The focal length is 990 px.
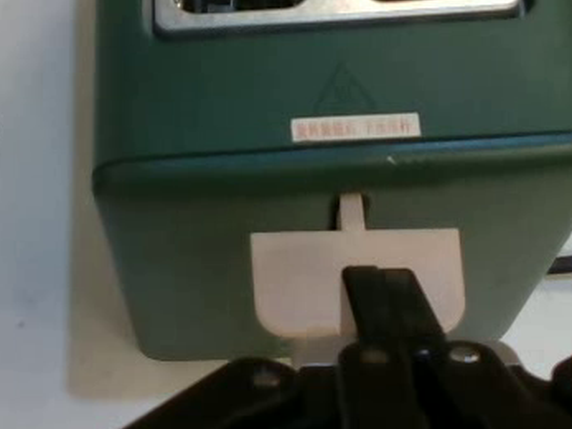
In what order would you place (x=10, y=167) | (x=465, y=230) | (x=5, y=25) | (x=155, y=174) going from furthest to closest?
(x=5, y=25)
(x=10, y=167)
(x=465, y=230)
(x=155, y=174)

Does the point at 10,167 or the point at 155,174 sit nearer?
the point at 155,174

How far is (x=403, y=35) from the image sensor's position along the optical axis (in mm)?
251

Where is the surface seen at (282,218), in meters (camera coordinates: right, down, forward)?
(-0.001, 0.001, 0.256)

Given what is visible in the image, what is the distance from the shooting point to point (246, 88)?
0.245 m

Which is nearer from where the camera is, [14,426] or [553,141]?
[553,141]

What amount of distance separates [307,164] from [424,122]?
0.030 m

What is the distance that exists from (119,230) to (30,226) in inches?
6.34

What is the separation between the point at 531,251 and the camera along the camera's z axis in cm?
28.9

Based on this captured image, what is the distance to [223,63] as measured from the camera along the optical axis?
0.812 ft

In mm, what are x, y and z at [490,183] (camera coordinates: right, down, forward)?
(49, -8, 247)

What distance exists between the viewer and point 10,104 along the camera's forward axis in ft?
1.413

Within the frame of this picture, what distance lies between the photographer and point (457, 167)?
0.242m

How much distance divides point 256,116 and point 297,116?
10mm

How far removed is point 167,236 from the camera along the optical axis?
0.263m

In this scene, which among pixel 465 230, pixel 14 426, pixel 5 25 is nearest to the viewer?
pixel 465 230

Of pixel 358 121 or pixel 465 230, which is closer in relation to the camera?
pixel 358 121

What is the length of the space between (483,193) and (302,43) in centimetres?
5.8

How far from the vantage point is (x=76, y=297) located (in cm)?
39.4

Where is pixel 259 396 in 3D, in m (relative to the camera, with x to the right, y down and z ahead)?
(-0.004, 0.024, 0.134)

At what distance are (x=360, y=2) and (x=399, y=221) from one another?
5.8 centimetres

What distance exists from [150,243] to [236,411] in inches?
5.52

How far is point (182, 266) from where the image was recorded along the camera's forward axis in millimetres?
284
